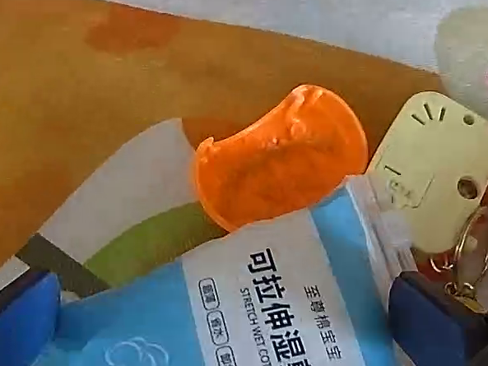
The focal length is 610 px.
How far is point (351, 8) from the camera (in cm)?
28.5
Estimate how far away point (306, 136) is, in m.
0.195
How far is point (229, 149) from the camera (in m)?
0.195
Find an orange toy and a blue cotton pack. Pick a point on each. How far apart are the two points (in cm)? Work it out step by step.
Orange toy: at (271, 169), depth ≈ 19.2 cm
Blue cotton pack: at (257, 340), depth ≈ 13.4 cm
Difference across the image ≈ 3.7 cm
Depth difference = 19.2 − 13.4 = 5.8 cm
Distance = √(difference across the image² + depth difference²) = √(3.7² + 5.8²) = 6.9 cm
